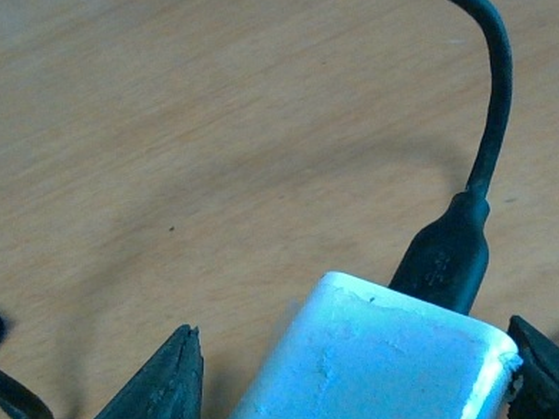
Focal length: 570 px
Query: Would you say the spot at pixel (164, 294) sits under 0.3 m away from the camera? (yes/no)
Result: Yes
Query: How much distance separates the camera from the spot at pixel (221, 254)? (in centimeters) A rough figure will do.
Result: About 16 cm
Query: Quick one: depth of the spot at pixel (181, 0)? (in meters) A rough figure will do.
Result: About 0.30 m
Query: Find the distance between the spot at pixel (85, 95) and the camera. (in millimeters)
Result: About 251 mm
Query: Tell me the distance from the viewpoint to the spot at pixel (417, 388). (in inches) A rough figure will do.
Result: About 3 in
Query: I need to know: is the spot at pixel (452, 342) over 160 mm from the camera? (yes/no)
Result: No
